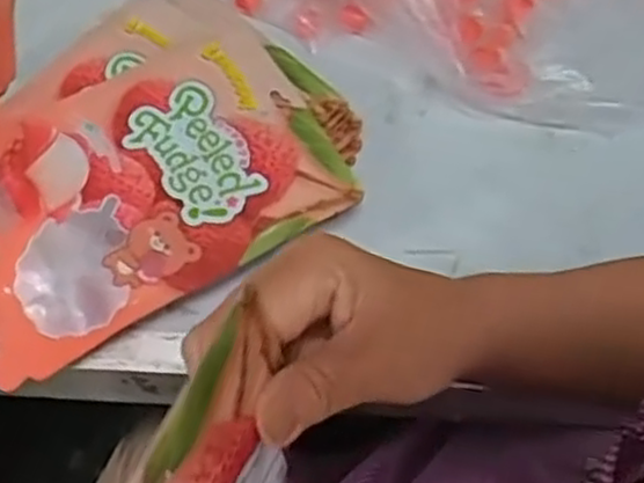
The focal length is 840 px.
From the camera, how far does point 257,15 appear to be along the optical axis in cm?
63.0

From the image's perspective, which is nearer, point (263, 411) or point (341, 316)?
point (263, 411)

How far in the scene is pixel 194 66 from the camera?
531 mm

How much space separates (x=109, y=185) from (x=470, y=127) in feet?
0.815

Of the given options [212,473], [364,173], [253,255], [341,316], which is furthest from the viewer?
[364,173]

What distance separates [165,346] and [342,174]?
0.149 metres

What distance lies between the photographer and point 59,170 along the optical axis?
1.634 feet

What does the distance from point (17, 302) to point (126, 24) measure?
0.684 feet

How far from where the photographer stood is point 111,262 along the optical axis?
1.546 ft

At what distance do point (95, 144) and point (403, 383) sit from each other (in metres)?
0.290

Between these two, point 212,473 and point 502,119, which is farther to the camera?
point 502,119

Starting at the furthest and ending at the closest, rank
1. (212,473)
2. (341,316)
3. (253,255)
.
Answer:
(253,255) > (341,316) > (212,473)

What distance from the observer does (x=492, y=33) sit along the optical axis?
23.45 inches

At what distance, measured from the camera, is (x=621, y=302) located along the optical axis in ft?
1.287

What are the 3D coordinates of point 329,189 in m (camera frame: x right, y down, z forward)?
(0.004, -0.031, 0.499)

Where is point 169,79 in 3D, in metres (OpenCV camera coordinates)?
(-0.098, -0.104, 0.530)

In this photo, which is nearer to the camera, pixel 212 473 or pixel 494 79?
pixel 212 473

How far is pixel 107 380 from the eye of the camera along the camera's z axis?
1.609 ft

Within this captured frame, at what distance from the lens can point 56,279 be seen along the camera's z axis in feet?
1.542

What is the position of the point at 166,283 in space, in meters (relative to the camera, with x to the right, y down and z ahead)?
(-0.088, 0.024, 0.468)

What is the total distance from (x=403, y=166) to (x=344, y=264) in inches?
10.83

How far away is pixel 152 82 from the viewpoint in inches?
20.87

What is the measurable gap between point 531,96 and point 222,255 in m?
0.251
